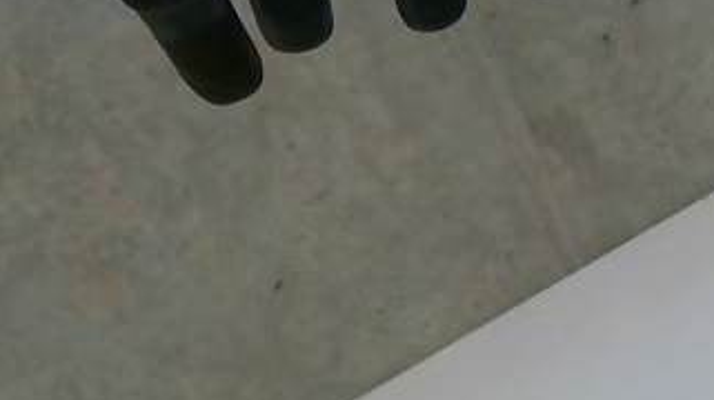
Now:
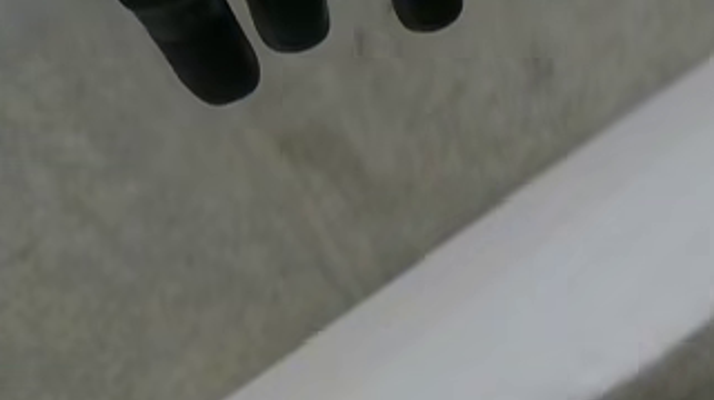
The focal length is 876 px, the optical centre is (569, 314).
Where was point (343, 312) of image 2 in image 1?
[563, 276]
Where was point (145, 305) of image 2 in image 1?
[407, 250]
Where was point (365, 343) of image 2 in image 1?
[602, 302]
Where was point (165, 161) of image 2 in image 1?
[438, 128]
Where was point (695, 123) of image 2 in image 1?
out of view
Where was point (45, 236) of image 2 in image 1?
[339, 182]
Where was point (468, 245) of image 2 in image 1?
[683, 228]
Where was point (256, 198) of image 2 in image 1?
[505, 168]
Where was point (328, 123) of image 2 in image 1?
[570, 109]
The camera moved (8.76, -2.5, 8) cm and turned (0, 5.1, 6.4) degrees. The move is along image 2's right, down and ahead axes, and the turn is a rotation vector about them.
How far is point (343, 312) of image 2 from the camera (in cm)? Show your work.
Same point in image 1: (563, 276)
Lens distortion: small
With the camera's turn undone = (563, 276) rotated by (0, -5.1, -6.4) degrees = (481, 281)
Disparity in x = 481 - 343 = 138 px
Pixels from centre = 481 - 569 = -88 px
Depth = (focal length * move right - pixels from centre * move ahead) / disparity = (876 * 8.76 - (-88) * 8) / 138 = (7673.76 - (-704)) / 138 = 8377.76 / 138 = 60.7 cm
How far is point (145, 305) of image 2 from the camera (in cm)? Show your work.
Same point in image 1: (407, 250)
Lens distortion: small
With the camera's turn undone = (407, 250) rotated by (0, -5.1, -6.4) degrees = (319, 272)
Disparity in x = 319 - 145 = 174 px
Pixels from centre = 319 - 569 = -250 px
Depth = (focal length * move right - pixels from centre * move ahead) / disparity = (876 * 8.76 - (-250) * 8) / 174 = (7673.76 - (-2000)) / 174 = 9673.76 / 174 = 55.6 cm
